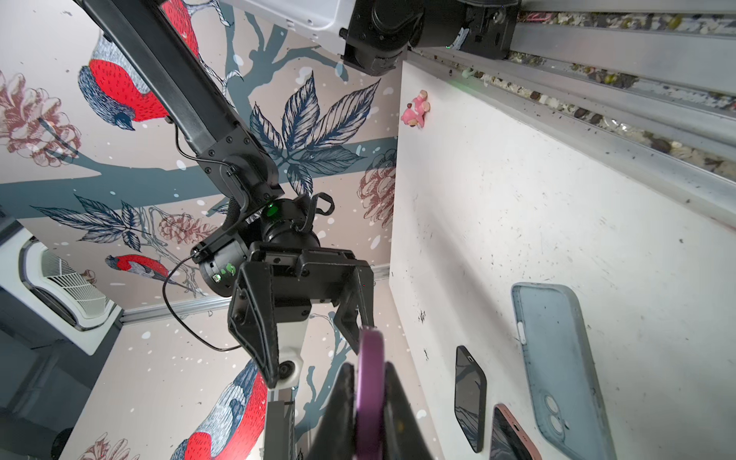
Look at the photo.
Question: Which is at a greater distance from the camera, pixel (411,107) or pixel (145,33)?
Answer: Probably pixel (411,107).

Question: distance from camera to pixel (308,105)?
Answer: Depth: 63 cm.

Question: Need depth of pixel (436,286) from the camera.
Answer: It's 53 cm away.

Question: Estimate the camera's range to pixel (539,425).
Answer: The camera is 29 cm from pixel (539,425).

